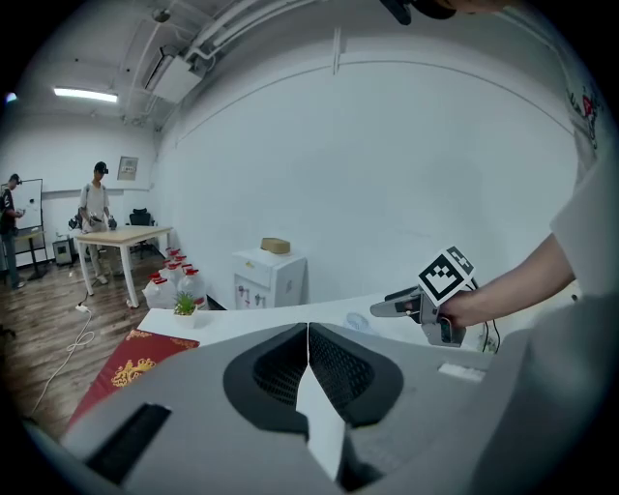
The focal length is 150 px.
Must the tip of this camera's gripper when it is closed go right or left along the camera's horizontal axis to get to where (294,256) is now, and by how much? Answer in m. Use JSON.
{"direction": "left", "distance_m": 0.090}

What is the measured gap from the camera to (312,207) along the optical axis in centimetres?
81.6

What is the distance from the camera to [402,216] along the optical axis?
0.623m

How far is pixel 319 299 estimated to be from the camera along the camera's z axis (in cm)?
87.6

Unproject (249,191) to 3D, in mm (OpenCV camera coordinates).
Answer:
(-457, -422, 1016)

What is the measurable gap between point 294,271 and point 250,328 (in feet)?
1.391

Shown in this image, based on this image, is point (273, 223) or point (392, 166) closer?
point (392, 166)

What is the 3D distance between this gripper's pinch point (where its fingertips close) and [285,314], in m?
0.386

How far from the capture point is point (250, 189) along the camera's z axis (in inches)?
39.75

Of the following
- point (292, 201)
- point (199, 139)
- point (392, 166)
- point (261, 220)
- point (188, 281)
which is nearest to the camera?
point (392, 166)

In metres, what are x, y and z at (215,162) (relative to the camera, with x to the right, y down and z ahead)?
(-0.940, -0.847, 1.185)

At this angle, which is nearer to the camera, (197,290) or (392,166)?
(392,166)

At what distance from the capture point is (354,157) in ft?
2.227

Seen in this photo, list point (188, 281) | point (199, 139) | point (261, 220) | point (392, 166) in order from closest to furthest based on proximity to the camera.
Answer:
point (392, 166) → point (261, 220) → point (188, 281) → point (199, 139)

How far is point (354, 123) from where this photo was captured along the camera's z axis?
644mm

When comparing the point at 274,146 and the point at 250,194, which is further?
the point at 250,194

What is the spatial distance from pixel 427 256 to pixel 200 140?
2.453 m

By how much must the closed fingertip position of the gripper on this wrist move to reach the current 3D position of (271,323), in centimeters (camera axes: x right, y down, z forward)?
(-12.1, 17.1, 28.6)

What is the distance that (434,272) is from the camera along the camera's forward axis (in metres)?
0.185

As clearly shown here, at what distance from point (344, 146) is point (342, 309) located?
31.76 inches

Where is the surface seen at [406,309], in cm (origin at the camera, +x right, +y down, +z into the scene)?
(18.0, 11.6, 23.0)

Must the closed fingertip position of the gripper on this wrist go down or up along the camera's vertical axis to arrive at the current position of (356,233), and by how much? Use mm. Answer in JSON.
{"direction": "up", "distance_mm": 127}

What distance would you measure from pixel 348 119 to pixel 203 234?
165.7cm

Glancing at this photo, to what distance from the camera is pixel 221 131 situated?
111.0cm

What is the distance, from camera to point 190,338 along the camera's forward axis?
0.262 m

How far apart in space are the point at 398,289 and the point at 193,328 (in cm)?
85.1

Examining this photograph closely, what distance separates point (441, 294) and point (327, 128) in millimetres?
947
